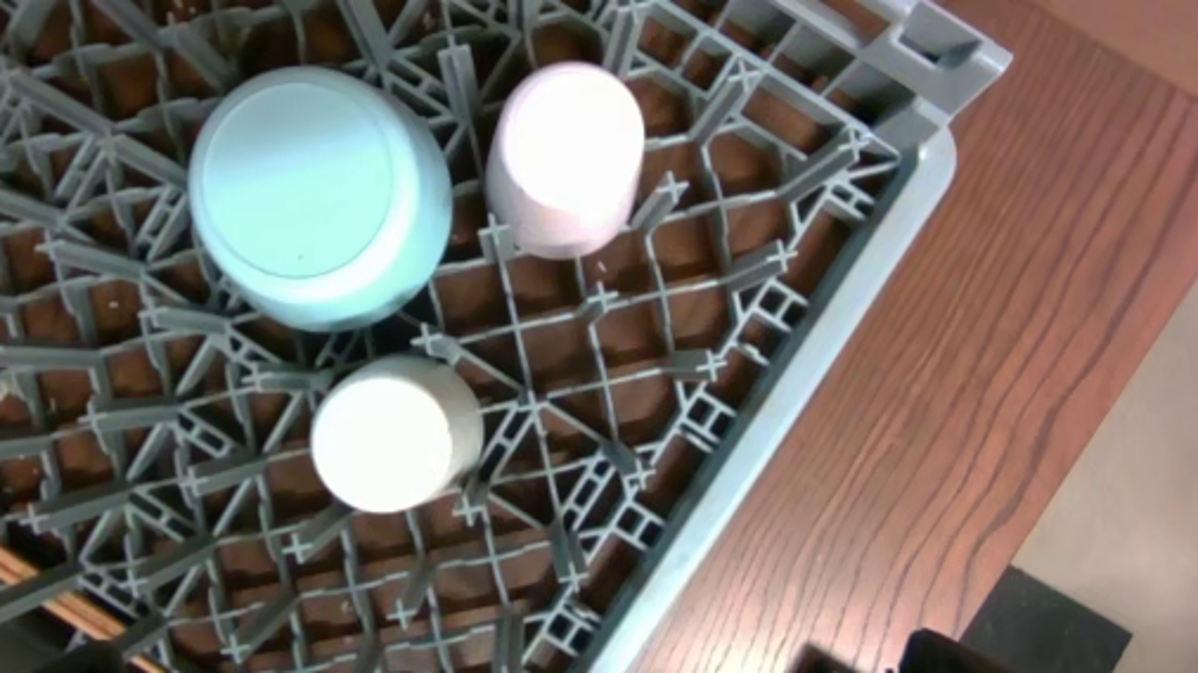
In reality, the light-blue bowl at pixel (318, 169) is 11.3 cm wide.
